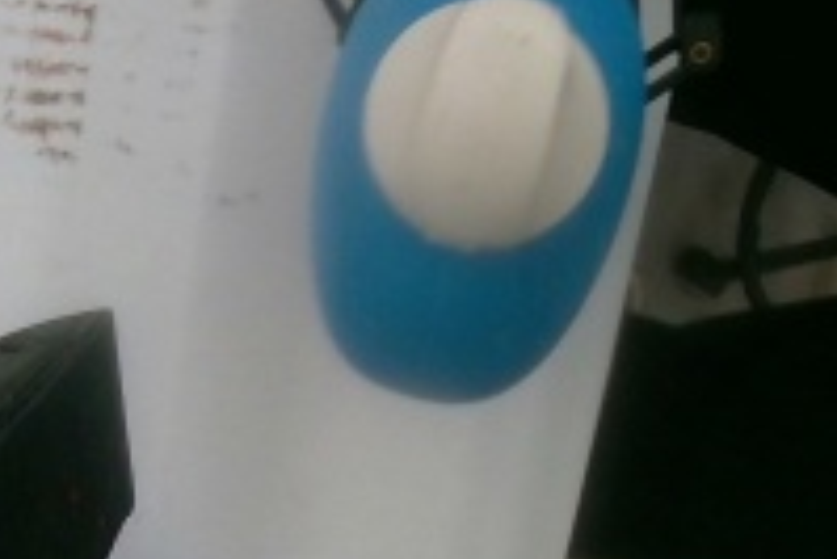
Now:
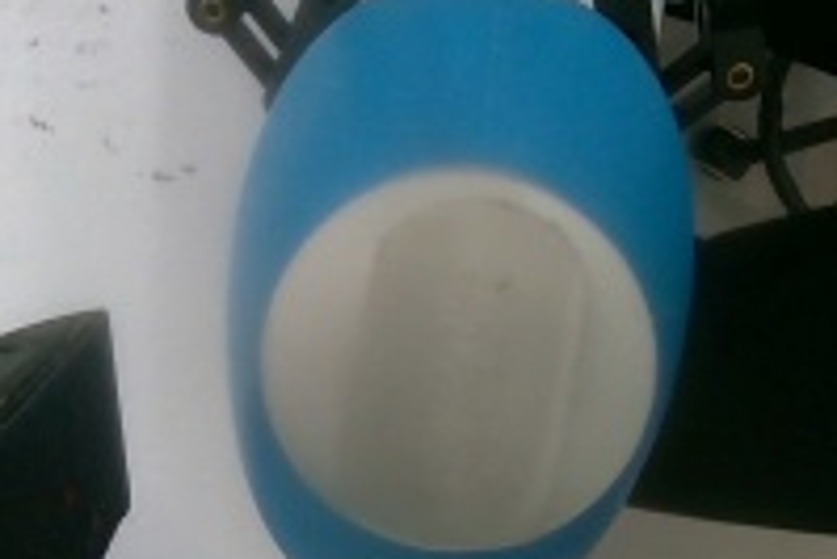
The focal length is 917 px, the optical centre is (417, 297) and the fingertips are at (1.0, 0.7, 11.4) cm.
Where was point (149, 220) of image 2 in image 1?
[209, 240]
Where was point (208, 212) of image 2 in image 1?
[265, 234]
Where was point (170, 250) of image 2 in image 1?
[224, 267]
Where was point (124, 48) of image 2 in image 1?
[206, 87]
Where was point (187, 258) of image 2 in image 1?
[239, 276]
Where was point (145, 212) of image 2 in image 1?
[206, 232]
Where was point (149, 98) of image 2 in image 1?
[221, 132]
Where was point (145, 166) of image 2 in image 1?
[212, 190]
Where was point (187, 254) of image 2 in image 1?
[239, 272]
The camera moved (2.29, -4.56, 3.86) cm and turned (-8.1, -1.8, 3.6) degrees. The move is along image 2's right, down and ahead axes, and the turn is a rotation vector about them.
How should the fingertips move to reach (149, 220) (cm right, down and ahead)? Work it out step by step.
In image 1: (209, 240)
Lens distortion: small
Without the rotation = (209, 240) rotated by (8.1, 1.8, -3.6) degrees = (228, 121)
Shift in y = 121 - 220 = -99 px
Pixels from centre = 121 - 297 = -176 px
Depth = (focal length * move down - pixels from centre * move ahead) / shift = (917 * (-4.56) - (-176) * 3.86) / (-99) = (-4181.52 - (-679.36)) / (-99) = -3502.16 / (-99) = 35.4 cm
Right of the camera = (x - centre x) * depth / focal length = (149 - 417) * 35.4 / 917 = -10.3 cm
Down from the camera = (y - centre y) * depth / focal length = (220 - 297) * 35.4 / 917 = -3.0 cm
From the fingertips = (right, down, depth) - fingertips = (-10.3, -3.0, 35.4) - (1.0, 0.7, 11.4) = (-11.3, -3.7, 24.0) cm
Would closing now pinch that exact spot? no
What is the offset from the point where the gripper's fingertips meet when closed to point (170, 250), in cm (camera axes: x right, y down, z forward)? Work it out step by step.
In image 1: (224, 267)
Lens distortion: small
Without the rotation = (224, 267) rotated by (8.1, 1.8, -3.6) degrees = (246, 148)
Shift in y = 148 - 250 = -102 px
Pixels from centre = 148 - 297 = -149 px
Depth = (focal length * move down - pixels from centre * move ahead) / shift = (917 * (-4.56) - (-149) * 3.86) / (-102) = (-4181.52 - (-575.14)) / (-102) = -3606.38 / (-102) = 35.4 cm
Right of the camera = (x - centre x) * depth / focal length = (170 - 417) * 35.4 / 917 = -9.5 cm
Down from the camera = (y - centre y) * depth / focal length = (250 - 297) * 35.4 / 917 = -1.8 cm
From the fingertips = (right, down, depth) - fingertips = (-9.5, -1.8, 35.4) - (1.0, 0.7, 11.4) = (-10.5, -2.5, 24.0) cm
Would closing now pinch that exact spot? no
